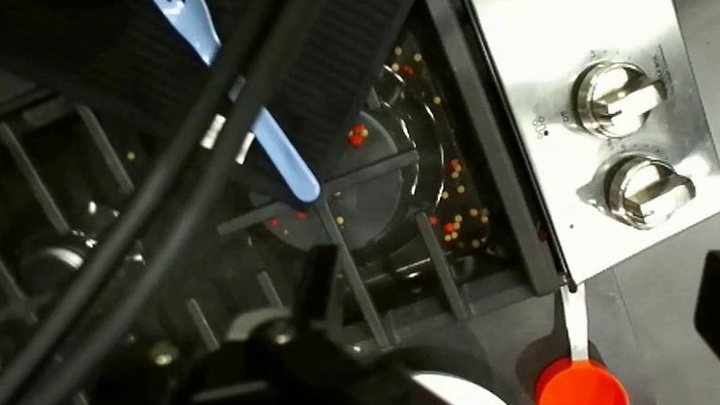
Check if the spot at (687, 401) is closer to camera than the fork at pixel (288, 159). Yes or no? No.
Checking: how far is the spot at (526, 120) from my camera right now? 44.6 cm.
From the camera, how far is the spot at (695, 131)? 46.9 cm.
